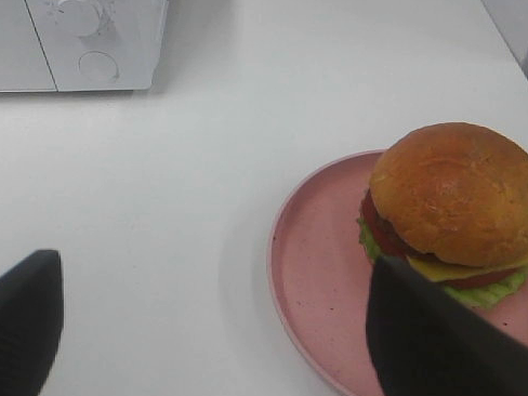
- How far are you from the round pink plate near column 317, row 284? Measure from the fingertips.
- About 274 millimetres.
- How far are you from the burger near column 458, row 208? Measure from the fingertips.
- About 240 millimetres.
